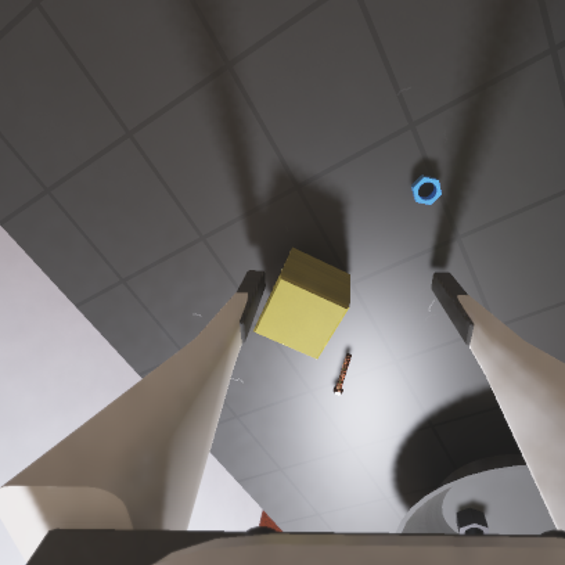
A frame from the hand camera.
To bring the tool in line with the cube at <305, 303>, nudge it left.
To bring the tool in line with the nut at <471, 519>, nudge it right.
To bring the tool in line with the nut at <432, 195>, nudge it right.
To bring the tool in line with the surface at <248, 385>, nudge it left.
